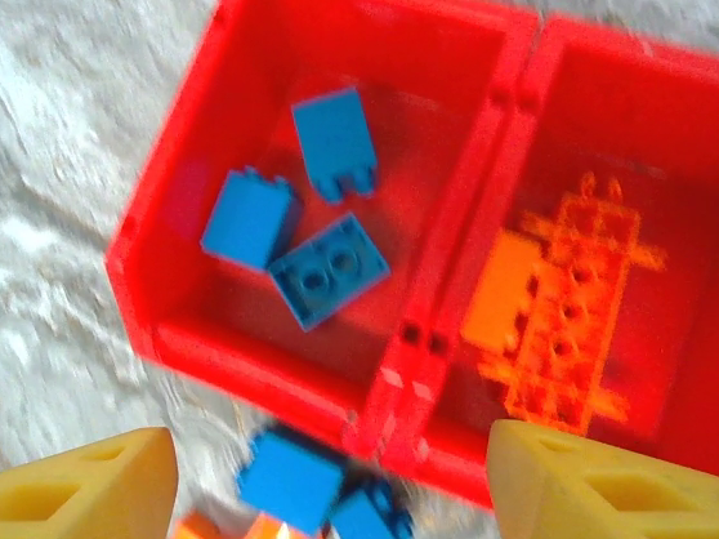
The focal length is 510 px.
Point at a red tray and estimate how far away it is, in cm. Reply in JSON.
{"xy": [483, 129], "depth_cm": 17.4}
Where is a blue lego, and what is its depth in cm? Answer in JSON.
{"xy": [331, 125], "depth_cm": 23.0}
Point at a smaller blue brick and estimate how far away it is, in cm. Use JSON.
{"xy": [374, 529], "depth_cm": 20.5}
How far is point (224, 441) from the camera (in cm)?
25.2
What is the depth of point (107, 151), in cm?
28.6
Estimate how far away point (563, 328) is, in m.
0.209
